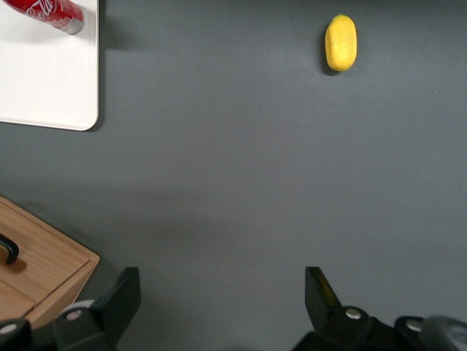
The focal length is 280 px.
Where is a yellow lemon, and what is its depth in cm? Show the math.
Pixel: (341, 33)
Endpoints: (341, 14), (341, 70)
Size in the image = 70 - 14 = 56 px
Physical size ≈ 8.6 cm
Distance from the camera = focal length * physical size / size in the image = 280 * 8.6 / 56 = 43.0 cm
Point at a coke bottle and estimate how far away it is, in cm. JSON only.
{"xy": [63, 14], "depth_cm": 44.9}
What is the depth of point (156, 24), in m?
0.493
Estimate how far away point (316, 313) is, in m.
0.117
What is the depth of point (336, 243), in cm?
56.9
